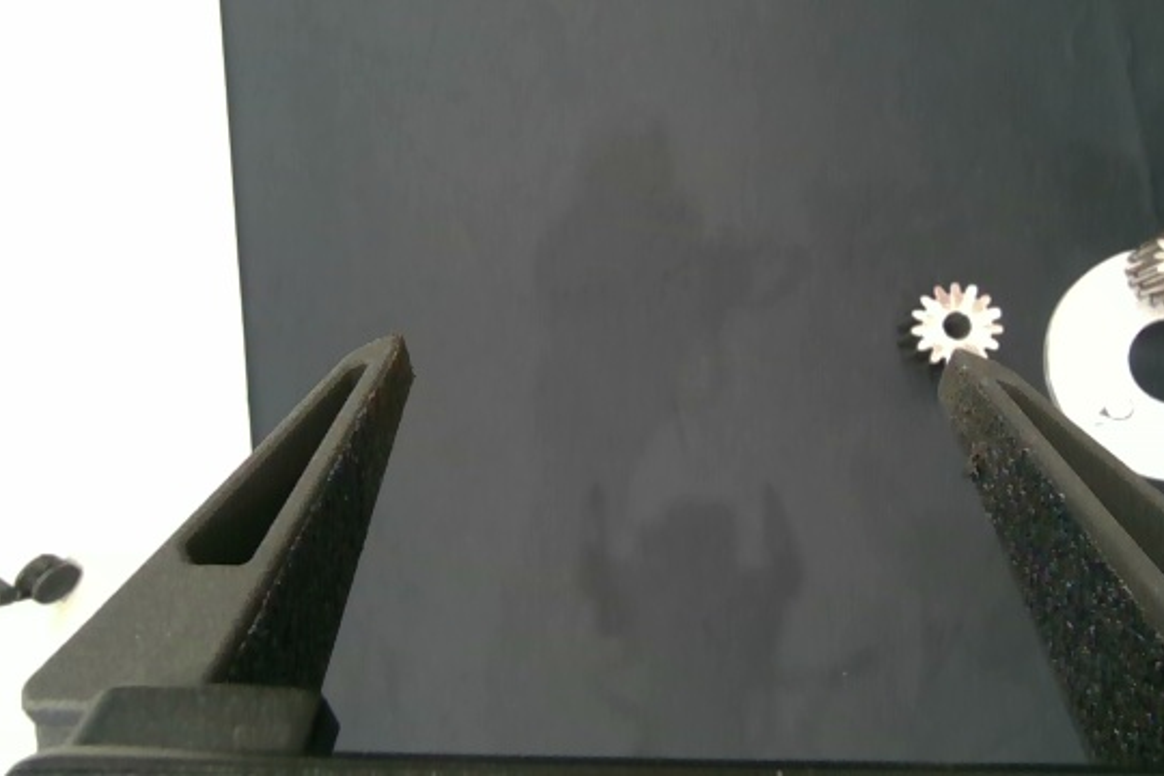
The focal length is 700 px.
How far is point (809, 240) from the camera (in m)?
0.45
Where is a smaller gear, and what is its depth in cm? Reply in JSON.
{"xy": [955, 315], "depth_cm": 40.8}
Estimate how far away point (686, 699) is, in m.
0.42
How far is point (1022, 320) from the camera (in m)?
0.42
